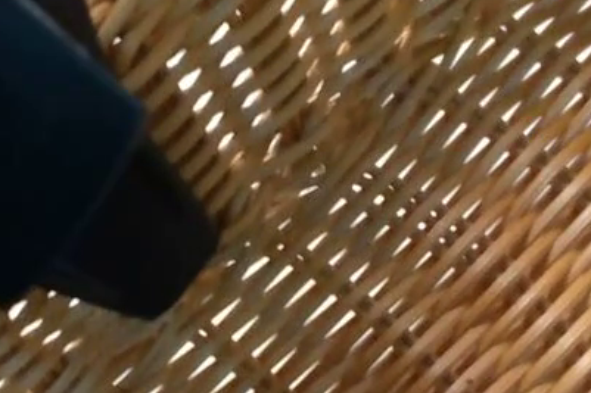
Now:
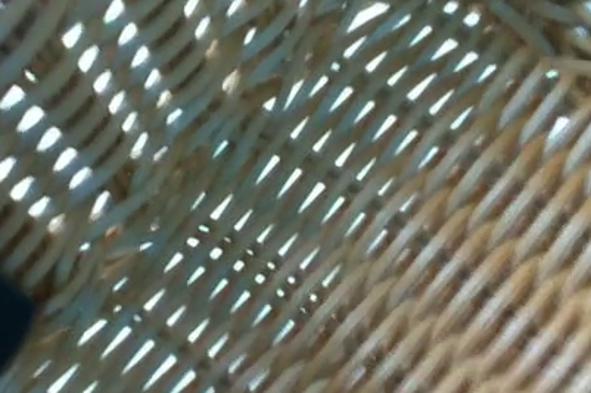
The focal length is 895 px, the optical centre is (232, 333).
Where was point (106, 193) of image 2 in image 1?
[279, 136]
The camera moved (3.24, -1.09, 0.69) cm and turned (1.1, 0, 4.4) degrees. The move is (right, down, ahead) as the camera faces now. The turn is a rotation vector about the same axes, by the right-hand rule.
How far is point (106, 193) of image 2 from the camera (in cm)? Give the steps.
Match in image 1: (279, 136)
Lens distortion: small
Without the rotation = (279, 136) rotated by (-1.1, 0, -4.4) degrees = (264, 151)
Disparity in x = 264 - 106 = 158 px
Pixels from centre = 264 - 232 = 32 px
Depth = (focal length * move right - pixels from centre * move ahead) / disparity = (895 * 3.24 - 32 * 0.69) / 158 = (2899.8 - 22.08) / 158 = 2877.72 / 158 = 18.2 cm
